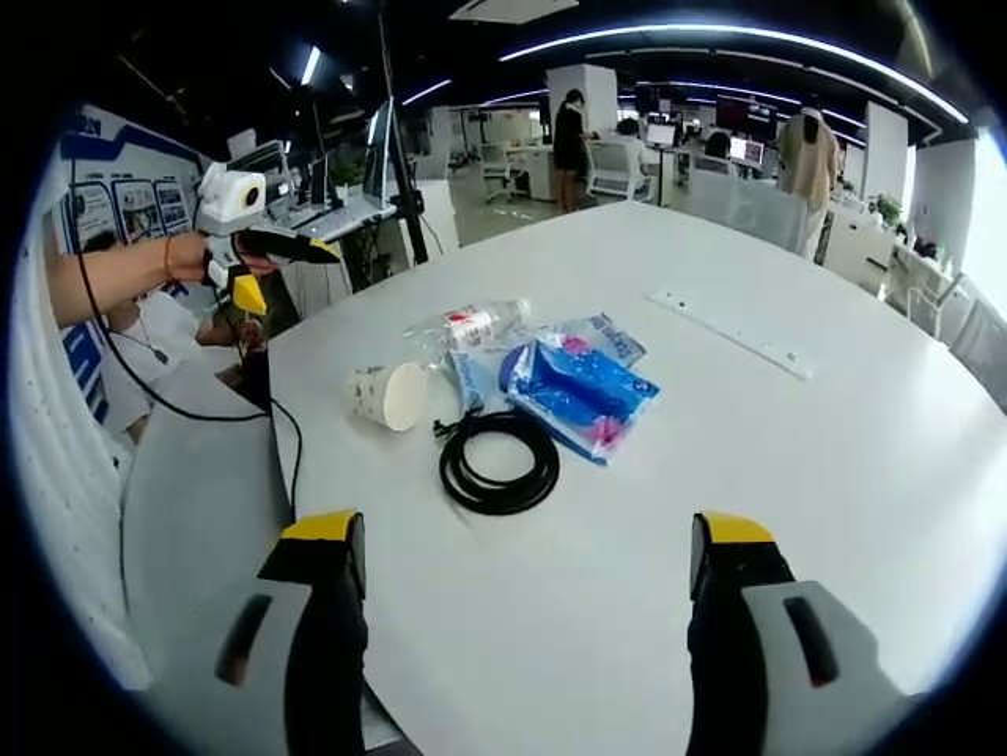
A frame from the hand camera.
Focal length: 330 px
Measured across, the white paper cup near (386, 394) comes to 2 inches.
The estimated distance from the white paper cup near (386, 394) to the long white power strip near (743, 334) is 19 inches.
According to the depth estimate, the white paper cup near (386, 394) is 12 inches from the camera.
